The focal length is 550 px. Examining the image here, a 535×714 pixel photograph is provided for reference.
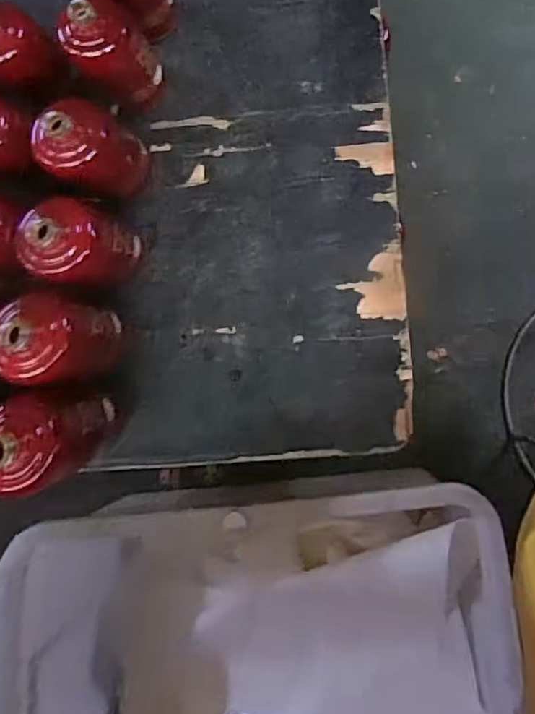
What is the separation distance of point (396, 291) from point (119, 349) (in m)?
0.324

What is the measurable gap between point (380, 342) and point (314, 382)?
0.292 feet

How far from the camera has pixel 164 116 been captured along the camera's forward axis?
680 millimetres

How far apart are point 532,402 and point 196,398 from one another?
576mm

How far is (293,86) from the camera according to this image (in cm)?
65.9

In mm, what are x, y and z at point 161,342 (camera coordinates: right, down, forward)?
(-117, -32, 693)

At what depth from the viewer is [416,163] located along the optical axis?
3.166 feet

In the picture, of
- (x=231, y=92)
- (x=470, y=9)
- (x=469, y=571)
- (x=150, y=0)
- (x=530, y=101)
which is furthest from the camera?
(x=530, y=101)

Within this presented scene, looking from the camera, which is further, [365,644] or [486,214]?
[486,214]

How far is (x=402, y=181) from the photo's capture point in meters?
0.967

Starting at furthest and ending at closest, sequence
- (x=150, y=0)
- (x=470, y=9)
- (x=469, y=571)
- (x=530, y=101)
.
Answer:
(x=530, y=101) → (x=470, y=9) → (x=469, y=571) → (x=150, y=0)

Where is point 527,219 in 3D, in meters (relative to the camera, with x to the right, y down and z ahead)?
(0.486, -0.252, 0.957)

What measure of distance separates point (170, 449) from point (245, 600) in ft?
0.861

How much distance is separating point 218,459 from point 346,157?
14.81 inches

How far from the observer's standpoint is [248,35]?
2.151 ft

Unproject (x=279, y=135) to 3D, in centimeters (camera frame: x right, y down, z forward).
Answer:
(1.6, -28.5, 66.8)

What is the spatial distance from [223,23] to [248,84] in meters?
0.099

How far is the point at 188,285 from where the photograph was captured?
2.266ft

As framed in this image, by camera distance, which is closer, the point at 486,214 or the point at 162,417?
the point at 162,417

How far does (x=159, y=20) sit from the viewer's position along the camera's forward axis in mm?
665

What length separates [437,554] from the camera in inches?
30.78

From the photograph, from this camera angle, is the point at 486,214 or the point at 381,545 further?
the point at 486,214

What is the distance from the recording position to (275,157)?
0.671 m
